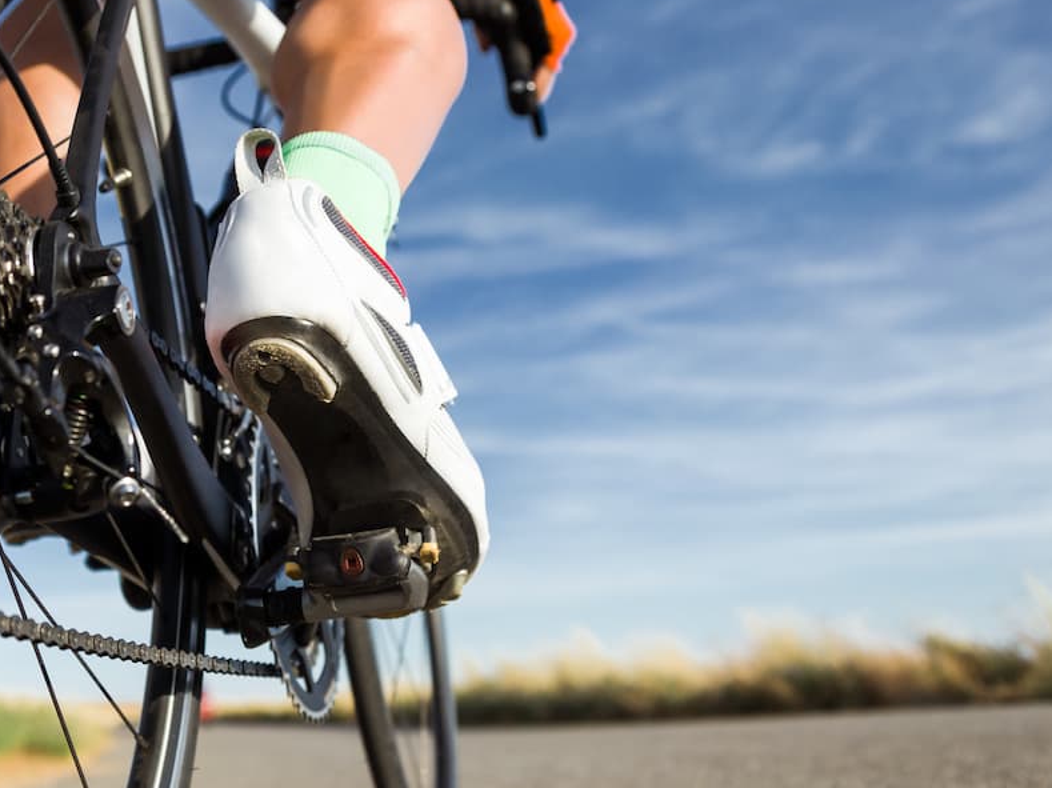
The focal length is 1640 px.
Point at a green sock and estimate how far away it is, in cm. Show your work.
Location: (347, 180)
Opposite edges: (298, 135), (394, 223)
Span in pixels = sqrt((394 - 298)**2 + (223 - 135)**2) = 130 px
True span ~ 6.6 cm
Depth = focal length * true span / span in pixels = 1640 * 6.6 / 130 = 83.3 cm
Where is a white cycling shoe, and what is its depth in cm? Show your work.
Location: (339, 372)
Opposite edges: (236, 148), (455, 596)
Span in pixels = sqrt((455 - 236)**2 + (596 - 148)**2) = 499 px
True span ~ 24.0 cm
Depth = focal length * true span / span in pixels = 1640 * 24.0 / 499 = 78.9 cm
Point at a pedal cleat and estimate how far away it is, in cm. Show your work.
Location: (367, 572)
Opposite edges: (303, 571), (426, 574)
Span in pixels = sqrt((426 - 303)**2 + (574 - 571)**2) = 123 px
True span ~ 6.2 cm
Depth = focal length * true span / span in pixels = 1640 * 6.2 / 123 = 82.7 cm
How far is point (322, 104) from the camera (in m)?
0.865
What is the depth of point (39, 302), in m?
0.700
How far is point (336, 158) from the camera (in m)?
0.834
